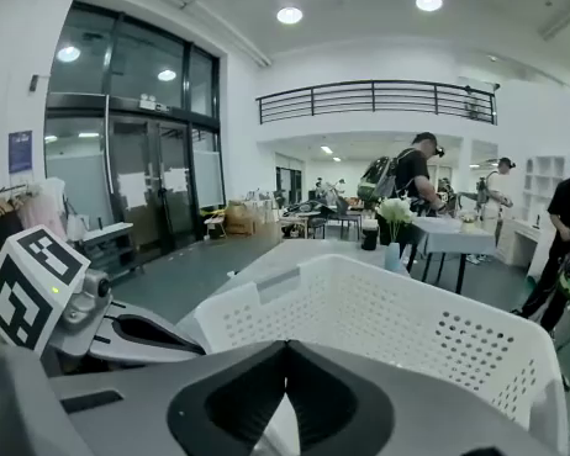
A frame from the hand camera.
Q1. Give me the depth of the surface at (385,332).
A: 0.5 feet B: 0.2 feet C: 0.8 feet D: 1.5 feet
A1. C

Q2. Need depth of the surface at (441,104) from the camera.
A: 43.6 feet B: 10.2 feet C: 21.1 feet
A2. B

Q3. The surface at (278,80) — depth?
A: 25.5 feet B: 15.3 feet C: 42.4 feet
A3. B

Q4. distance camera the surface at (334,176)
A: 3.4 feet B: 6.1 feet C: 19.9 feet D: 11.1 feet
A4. C

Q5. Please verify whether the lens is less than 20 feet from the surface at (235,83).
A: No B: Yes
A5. B

